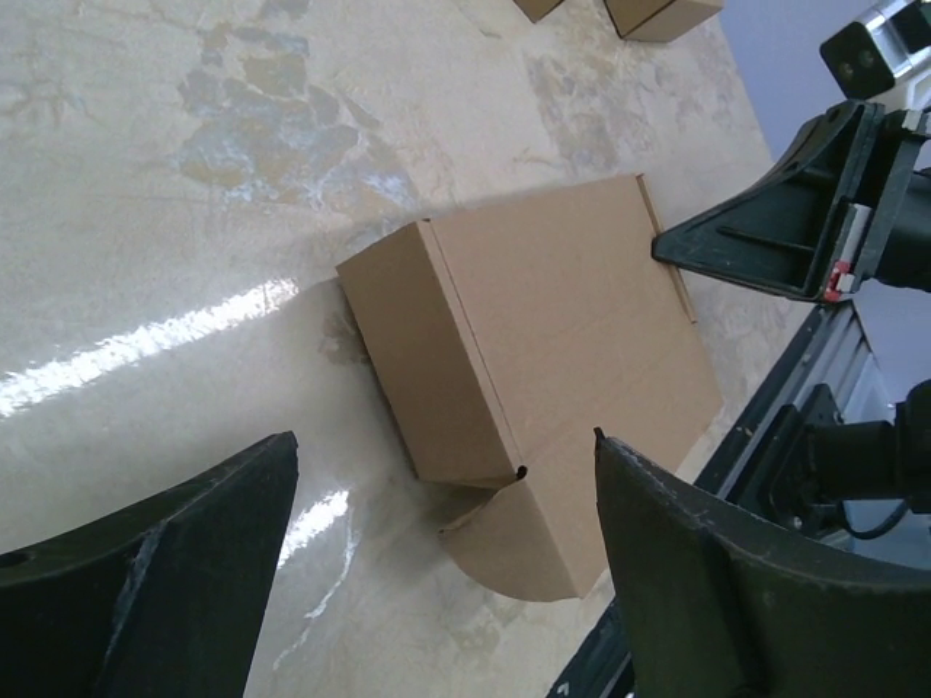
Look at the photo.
The cardboard box @ (525, 326) lies at roughly twenty-one centimetres from the camera.
From the hand's current position, the cardboard box @ (525, 326) is to the right.
